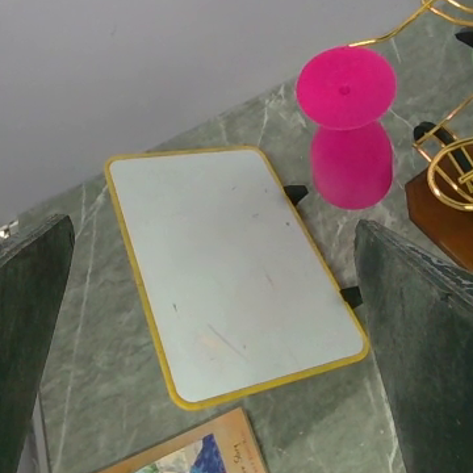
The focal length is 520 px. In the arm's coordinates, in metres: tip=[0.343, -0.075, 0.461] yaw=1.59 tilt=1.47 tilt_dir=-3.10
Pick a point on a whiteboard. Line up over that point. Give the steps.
Whiteboard: pixel (231, 267)
Spot straight below the gripper: (349, 431)
Offset right in the image ≈ -0.094 m
Offset up in the image ≈ 0.148 m
Image right, in the arm's axes = (cos(yaw), sin(yaw)) = (cos(1.59), sin(1.59)) = (-0.019, 1.000)
Image up, in the arm's axes = (-sin(yaw), cos(yaw)) = (-1.000, -0.019)
Move = offset right · image right + offset up · image up = -0.094 · (-0.019, 1.000) + 0.148 · (-1.000, -0.019) = (-0.146, -0.097) m
Goal = tip + move = (0.343, -0.075) + (-0.146, -0.097) = (0.197, -0.172) m
Length of the move = √((-0.146)² + (-0.097)²) = 0.175 m
Lined up before the move (within 0.02 m)? 0.175 ≥ 0.02, so no
